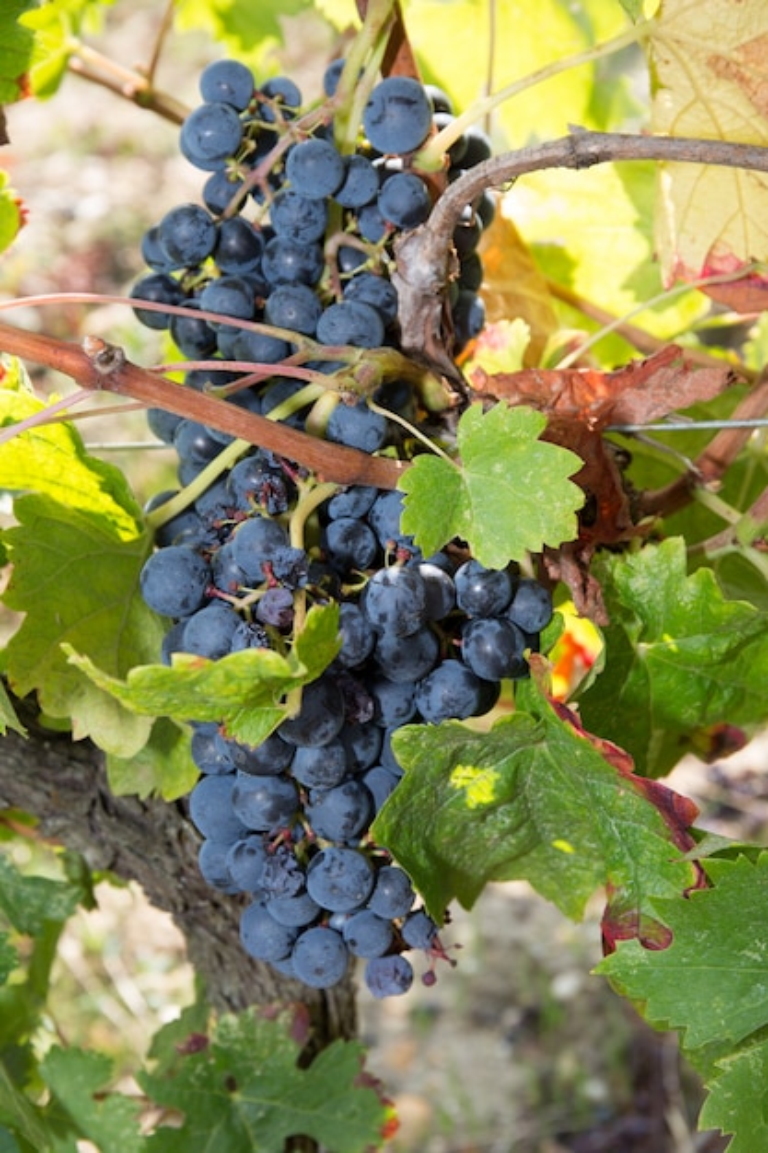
Question: distance from camera to the single grape @ (396, 115)? [cm]
Answer: roughly 38.3 centimeters

Question: depth from camera for the bunch of grapes @ (347, 540)
[cm]
Answer: roughly 37.1 centimeters

Question: What is the distance between the camera and the grape leaf @ (533, 820)? [cm]
Answer: roughly 39.9 centimeters

Question: Camera distance of the sunlit leaf @ (494, 489)? [cm]
Answer: roughly 36.6 centimeters

Question: i need the depth for the red-tinged leaf @ (614, 389)
[cm]
Answer: roughly 40.6 centimeters

Question: In this image, which is closer: the point at (260, 698) or the point at (636, 544)?
Answer: the point at (260, 698)

Question: Estimate the camera's range to the point at (442, 673). [cm]
Answer: roughly 37.2 centimeters

